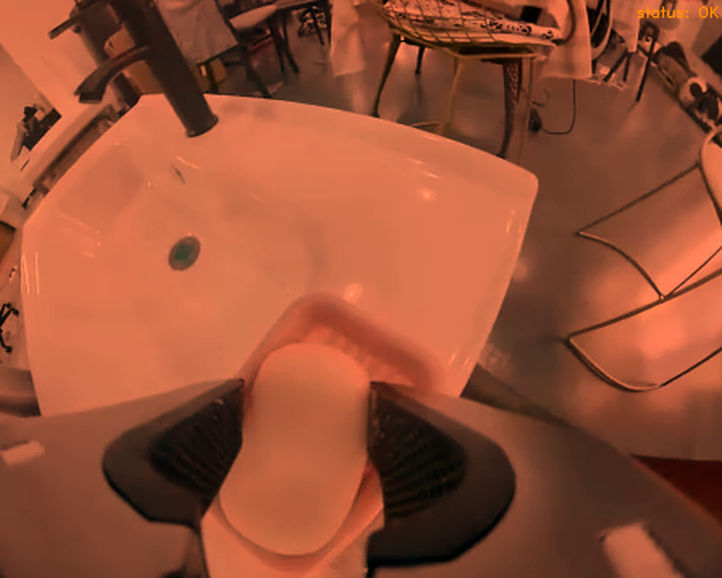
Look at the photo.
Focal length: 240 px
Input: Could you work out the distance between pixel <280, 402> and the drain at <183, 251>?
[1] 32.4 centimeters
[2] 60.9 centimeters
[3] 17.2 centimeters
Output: [1] 32.4 centimeters
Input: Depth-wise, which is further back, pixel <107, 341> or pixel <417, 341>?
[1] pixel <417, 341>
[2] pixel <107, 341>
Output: [2] pixel <107, 341>
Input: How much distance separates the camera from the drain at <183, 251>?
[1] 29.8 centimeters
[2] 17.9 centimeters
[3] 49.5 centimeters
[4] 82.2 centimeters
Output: [1] 29.8 centimeters
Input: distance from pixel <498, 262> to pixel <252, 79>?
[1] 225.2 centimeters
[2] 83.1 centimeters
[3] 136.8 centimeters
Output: [3] 136.8 centimeters
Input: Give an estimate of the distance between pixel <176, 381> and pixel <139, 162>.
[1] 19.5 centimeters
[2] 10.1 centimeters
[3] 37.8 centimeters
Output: [3] 37.8 centimeters
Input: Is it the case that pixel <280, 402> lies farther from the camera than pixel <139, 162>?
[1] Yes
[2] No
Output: [2] No
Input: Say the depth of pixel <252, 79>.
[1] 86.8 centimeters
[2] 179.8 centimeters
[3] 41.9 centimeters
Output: [1] 86.8 centimeters
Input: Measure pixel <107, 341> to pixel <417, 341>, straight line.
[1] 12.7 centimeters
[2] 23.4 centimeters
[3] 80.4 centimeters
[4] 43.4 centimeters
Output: [4] 43.4 centimeters
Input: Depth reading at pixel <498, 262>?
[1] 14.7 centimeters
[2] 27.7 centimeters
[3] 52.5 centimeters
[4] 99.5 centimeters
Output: [1] 14.7 centimeters
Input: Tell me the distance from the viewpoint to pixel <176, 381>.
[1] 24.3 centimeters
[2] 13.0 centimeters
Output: [1] 24.3 centimeters
